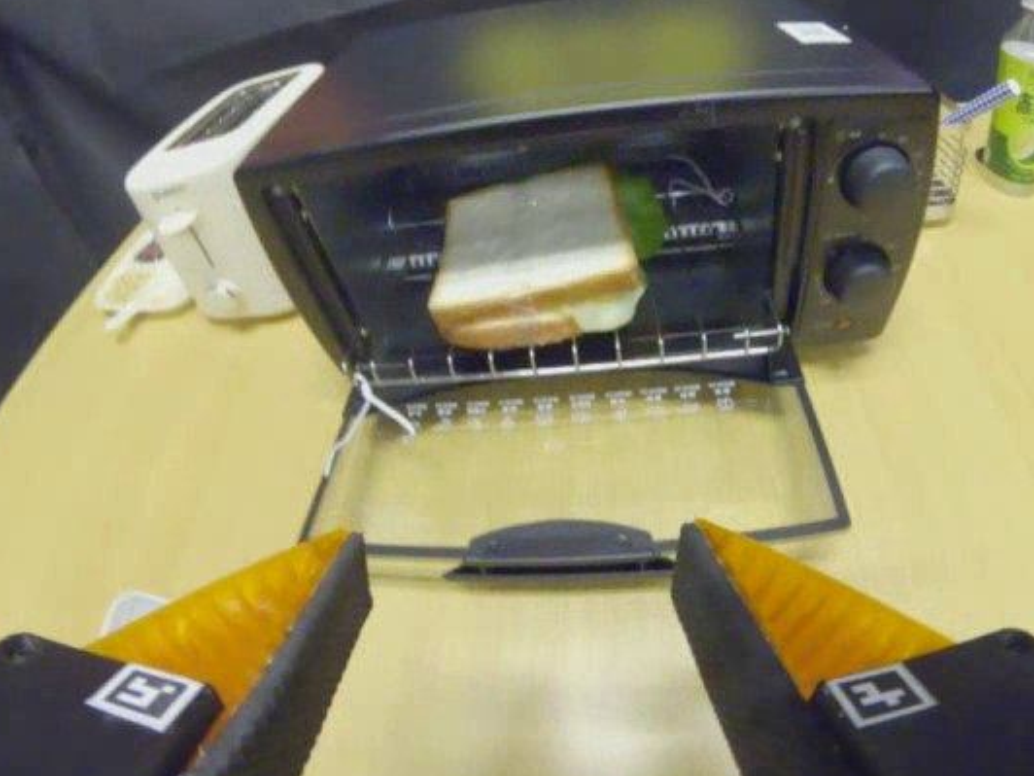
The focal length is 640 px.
Prompt: The sandwich: how wide (inches)?
Response: 3.9

Prompt: distance camera the door handle
Give it in inches.
Response: 10.8

Prompt: What's the distance from my viewpoint to the sandwich (inches)?
Response: 11.5

